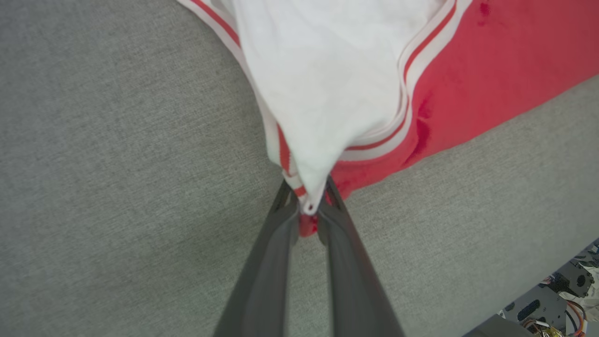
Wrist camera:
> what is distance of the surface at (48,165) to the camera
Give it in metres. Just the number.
0.114
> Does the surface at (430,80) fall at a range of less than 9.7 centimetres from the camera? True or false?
false
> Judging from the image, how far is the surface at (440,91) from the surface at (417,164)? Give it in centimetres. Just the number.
4.5
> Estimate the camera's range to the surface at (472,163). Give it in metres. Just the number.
0.147
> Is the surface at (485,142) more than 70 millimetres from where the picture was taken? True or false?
true
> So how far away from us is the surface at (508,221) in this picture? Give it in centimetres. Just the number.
15.7
